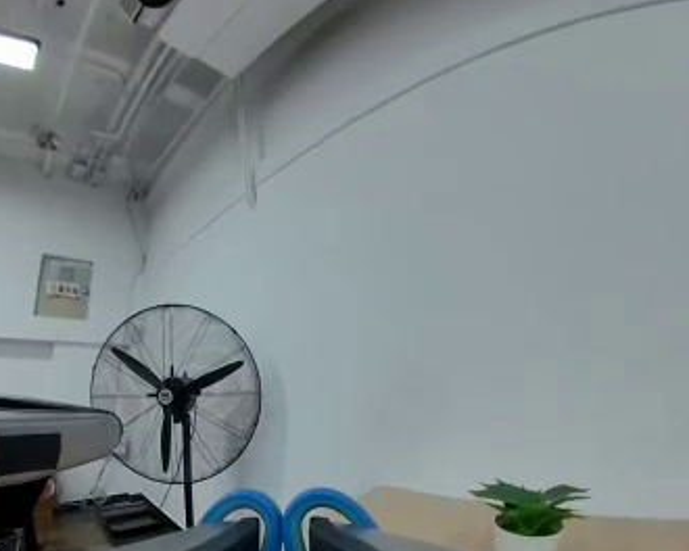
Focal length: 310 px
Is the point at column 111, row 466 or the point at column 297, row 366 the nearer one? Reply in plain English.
Of the point at column 111, row 466 and the point at column 297, row 366, the shallower in depth is the point at column 297, row 366.
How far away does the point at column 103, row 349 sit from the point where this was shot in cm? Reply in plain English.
The camera depth at the point at column 103, row 349 is 103.4 centimetres.
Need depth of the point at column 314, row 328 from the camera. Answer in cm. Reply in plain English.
The distance from the camera to the point at column 314, row 328 is 115.0 centimetres.
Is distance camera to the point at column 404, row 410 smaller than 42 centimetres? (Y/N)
N.
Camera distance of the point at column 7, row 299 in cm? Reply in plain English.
The camera is separated from the point at column 7, row 299 by 159.7 centimetres.
